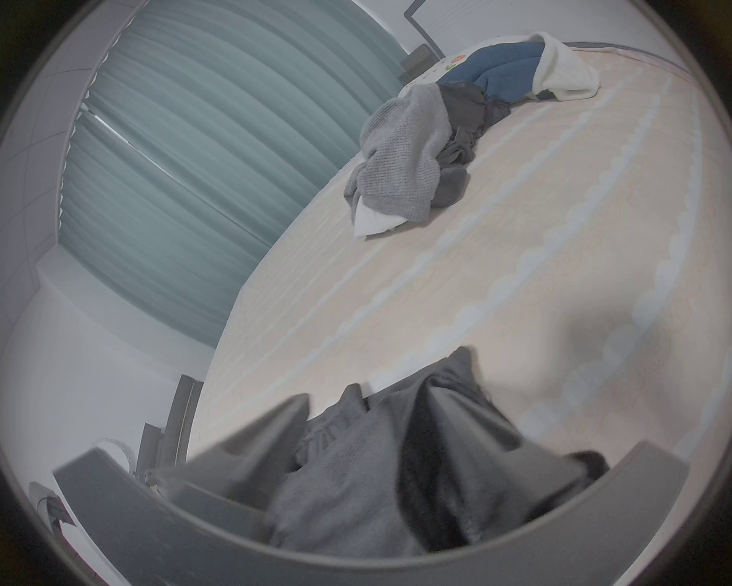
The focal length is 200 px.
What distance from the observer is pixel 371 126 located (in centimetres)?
22.6

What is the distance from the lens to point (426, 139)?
0.580ft

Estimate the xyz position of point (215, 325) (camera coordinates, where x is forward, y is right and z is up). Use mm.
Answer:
(1850, -1652, -357)

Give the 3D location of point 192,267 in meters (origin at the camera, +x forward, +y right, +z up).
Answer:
(1.391, -1.525, 0.224)

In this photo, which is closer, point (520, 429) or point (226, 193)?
point (520, 429)

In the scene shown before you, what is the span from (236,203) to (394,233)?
147.0 cm

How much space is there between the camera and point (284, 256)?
665mm

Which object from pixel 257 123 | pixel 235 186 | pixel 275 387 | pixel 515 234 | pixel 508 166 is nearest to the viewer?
pixel 515 234

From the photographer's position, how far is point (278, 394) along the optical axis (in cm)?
24.2

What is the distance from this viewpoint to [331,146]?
1119mm

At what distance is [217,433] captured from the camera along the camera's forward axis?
0.348 meters

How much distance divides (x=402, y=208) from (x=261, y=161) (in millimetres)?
1386

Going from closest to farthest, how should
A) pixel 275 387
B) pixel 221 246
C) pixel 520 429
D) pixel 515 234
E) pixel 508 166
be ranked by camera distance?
pixel 520 429
pixel 515 234
pixel 508 166
pixel 275 387
pixel 221 246

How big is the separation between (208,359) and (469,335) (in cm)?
274.1

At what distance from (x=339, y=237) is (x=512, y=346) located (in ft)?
1.089

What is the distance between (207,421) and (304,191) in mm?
1387

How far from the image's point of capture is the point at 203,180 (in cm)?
102.3

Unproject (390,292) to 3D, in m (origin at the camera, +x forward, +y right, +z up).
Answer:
(0.194, 0.025, 0.000)

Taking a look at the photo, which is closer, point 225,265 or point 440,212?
point 440,212

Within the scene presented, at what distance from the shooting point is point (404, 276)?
0.630 feet

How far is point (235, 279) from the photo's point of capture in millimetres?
1570

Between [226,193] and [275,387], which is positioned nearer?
[275,387]

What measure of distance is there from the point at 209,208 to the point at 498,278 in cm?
172.4
